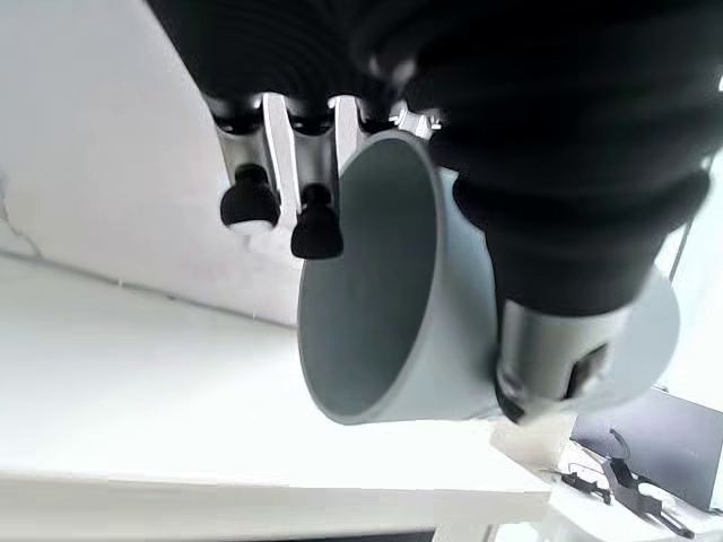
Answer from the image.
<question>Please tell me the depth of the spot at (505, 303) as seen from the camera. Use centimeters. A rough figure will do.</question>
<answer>Around 8 centimeters.</answer>
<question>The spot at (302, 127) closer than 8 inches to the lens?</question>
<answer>Yes.</answer>
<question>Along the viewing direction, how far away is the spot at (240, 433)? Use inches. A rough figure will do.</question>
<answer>Around 12 inches.</answer>
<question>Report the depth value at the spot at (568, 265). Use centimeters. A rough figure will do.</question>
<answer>Around 6 centimeters.</answer>
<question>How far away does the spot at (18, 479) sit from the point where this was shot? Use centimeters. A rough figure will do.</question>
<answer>Around 18 centimeters.</answer>
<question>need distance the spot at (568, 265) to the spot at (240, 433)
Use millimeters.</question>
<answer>Around 308 millimeters.</answer>
